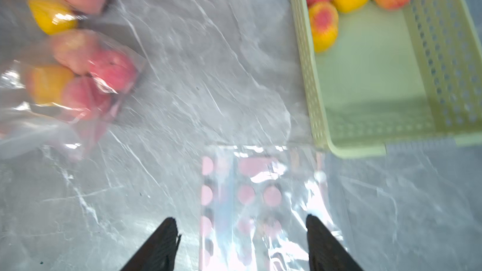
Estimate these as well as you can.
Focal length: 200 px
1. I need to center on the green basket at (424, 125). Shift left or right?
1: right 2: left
1
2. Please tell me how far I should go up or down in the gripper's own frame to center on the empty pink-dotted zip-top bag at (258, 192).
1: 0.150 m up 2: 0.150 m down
2
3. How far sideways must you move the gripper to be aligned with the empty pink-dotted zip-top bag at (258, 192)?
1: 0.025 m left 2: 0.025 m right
2
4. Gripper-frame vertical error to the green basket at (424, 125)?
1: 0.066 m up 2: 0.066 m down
2
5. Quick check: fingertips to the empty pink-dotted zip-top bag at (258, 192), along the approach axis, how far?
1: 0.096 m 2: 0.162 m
2
